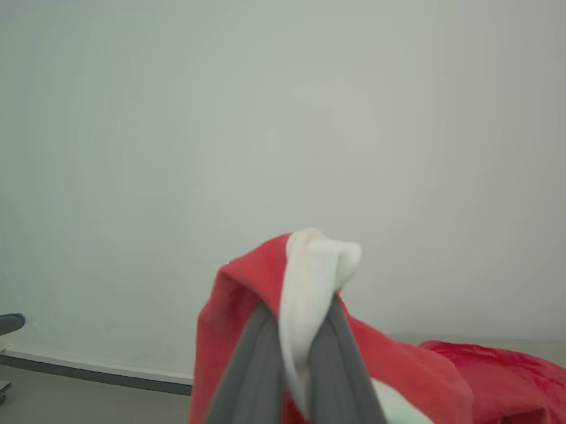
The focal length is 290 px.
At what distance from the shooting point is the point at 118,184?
68.4 centimetres

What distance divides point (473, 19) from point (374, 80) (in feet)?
0.61

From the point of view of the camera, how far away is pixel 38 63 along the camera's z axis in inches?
26.18

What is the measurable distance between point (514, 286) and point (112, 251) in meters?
0.91

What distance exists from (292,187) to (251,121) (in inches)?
6.03

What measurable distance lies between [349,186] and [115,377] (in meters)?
0.83

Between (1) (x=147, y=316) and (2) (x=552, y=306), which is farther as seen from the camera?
(1) (x=147, y=316)

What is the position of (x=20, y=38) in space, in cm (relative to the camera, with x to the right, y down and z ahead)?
(-57.0, -37.7, 66.0)

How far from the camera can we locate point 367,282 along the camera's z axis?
2.000 feet

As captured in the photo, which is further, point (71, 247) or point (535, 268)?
point (71, 247)

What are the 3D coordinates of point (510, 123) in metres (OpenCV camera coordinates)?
(0.407, -0.160, 0.494)

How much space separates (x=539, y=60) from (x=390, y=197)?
0.34 metres

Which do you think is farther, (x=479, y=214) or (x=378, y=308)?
(x=378, y=308)

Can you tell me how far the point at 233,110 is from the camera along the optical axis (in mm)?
598

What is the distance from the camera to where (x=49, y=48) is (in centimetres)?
65.0

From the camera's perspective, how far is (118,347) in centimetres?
78.6

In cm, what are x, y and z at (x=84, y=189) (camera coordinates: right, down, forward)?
(-46.3, -5.1, 70.5)

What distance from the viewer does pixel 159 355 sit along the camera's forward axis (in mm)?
765

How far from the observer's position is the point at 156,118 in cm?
63.5

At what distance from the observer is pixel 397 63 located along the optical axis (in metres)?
0.52

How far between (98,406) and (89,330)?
0.659 feet
